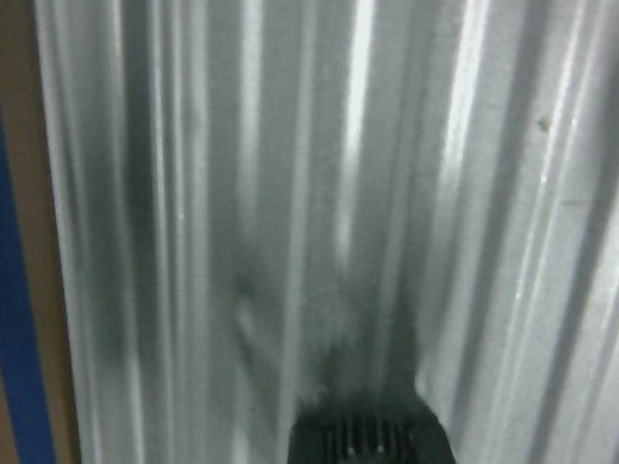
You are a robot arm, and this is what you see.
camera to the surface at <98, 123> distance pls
Approx. 12.8 cm.
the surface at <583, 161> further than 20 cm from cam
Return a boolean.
False
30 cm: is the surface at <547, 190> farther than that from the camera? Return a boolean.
False
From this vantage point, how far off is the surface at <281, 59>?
Approx. 12.2 cm.
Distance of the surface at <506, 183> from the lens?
Approx. 12.9 cm.
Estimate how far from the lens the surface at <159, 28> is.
Approx. 12.0 cm.
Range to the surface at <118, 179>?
Approx. 13.3 cm.
